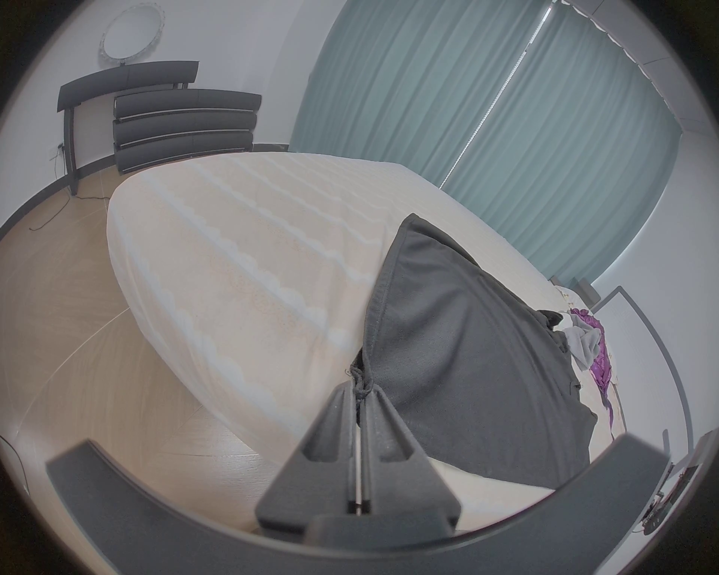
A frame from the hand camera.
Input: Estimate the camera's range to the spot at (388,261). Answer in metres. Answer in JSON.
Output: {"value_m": 0.236}
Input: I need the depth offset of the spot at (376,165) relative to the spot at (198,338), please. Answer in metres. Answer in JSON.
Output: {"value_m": 0.660}
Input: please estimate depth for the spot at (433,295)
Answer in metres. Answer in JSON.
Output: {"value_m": 0.233}
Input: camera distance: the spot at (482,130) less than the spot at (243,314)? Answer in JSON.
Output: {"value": false}
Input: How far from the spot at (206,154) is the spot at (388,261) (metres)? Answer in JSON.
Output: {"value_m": 1.849}
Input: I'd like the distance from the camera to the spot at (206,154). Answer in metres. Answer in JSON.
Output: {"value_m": 1.100}
